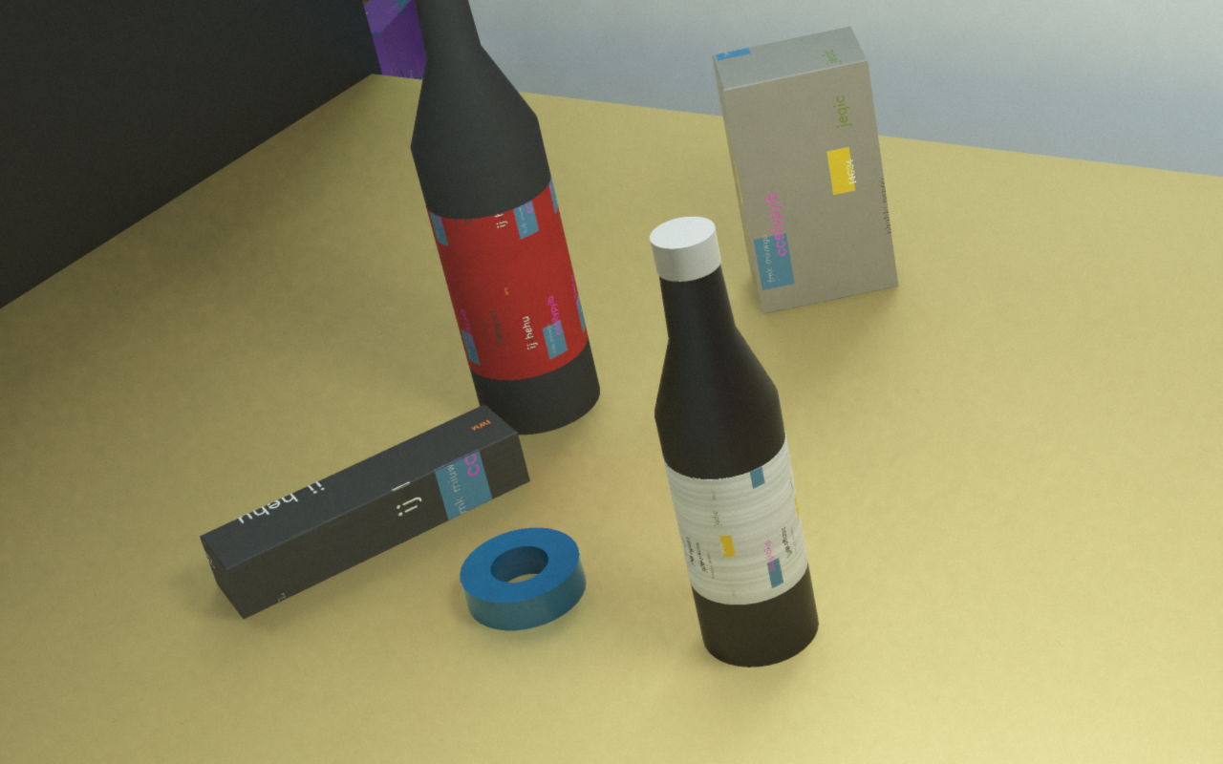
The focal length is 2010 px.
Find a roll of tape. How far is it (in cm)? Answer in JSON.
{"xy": [529, 594], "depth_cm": 106.0}
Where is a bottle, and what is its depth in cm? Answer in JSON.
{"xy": [727, 463], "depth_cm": 94.1}
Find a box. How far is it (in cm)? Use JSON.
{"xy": [364, 510], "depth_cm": 113.6}
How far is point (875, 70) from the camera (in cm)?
159.7
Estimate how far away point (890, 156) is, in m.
1.461
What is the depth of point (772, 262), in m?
1.282
